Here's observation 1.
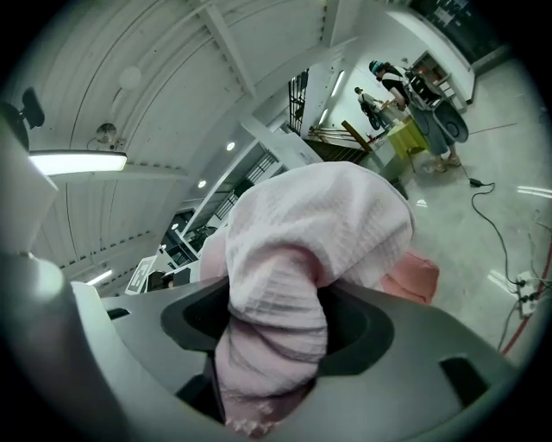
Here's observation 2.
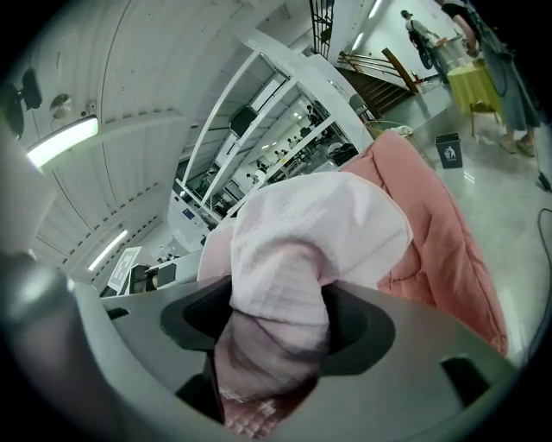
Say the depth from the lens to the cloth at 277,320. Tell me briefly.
About 6 cm.

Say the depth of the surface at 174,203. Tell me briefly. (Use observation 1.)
245 cm.

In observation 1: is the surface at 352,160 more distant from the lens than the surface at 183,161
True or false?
true

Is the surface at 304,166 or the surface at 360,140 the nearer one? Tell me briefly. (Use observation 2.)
The closer one is the surface at 360,140.

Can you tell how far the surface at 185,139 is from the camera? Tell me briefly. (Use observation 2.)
The camera is 204 cm from the surface at 185,139.

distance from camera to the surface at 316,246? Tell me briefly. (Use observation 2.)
Looks like 7 cm.

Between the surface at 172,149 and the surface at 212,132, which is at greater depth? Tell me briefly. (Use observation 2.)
That would be the surface at 172,149.

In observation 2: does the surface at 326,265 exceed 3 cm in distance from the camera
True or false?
true

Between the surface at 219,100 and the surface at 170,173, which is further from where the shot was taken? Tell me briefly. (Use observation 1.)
I think the surface at 170,173.

